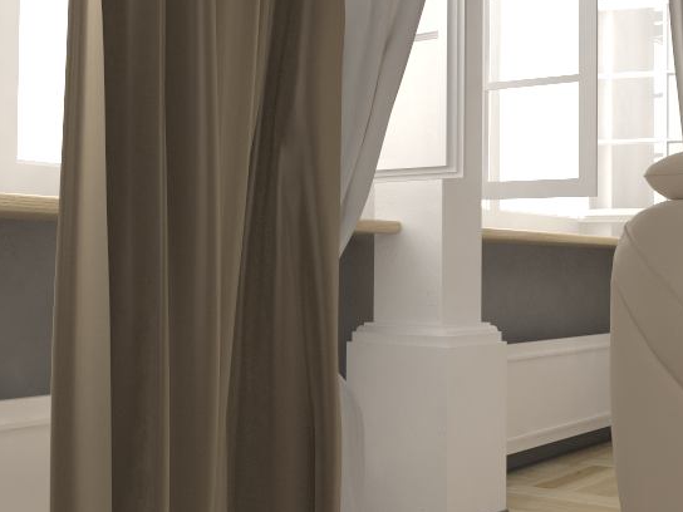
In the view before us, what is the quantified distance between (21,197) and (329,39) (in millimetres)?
603

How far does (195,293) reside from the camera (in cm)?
135

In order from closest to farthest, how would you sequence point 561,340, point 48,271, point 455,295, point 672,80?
point 48,271, point 455,295, point 561,340, point 672,80

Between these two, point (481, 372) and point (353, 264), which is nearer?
point (481, 372)

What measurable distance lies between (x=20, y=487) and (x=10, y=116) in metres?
0.75

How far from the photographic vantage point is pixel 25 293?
85.1 inches

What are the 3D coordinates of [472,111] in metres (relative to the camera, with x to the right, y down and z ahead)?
(0.34, -0.37, 2.85)

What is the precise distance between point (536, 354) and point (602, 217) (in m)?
1.00

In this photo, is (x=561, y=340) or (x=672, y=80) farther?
(x=672, y=80)

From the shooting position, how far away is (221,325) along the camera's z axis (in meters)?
1.46

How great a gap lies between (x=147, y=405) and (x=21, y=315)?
931mm

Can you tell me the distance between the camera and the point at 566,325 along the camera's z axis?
4177mm

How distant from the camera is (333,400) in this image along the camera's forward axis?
160cm

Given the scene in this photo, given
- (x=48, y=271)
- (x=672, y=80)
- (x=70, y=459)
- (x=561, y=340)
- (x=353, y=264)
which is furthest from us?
(x=672, y=80)

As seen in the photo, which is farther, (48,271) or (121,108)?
(48,271)

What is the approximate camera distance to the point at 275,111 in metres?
1.61

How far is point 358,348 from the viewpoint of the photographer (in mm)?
2806

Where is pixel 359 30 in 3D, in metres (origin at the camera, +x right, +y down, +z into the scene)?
(0.03, -0.37, 1.84)

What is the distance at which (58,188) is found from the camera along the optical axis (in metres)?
2.36

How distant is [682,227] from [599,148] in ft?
9.78

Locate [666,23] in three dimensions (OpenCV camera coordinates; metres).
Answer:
(1.29, -0.92, 4.39)

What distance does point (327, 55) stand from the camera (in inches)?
64.0

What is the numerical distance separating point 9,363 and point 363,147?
0.83m
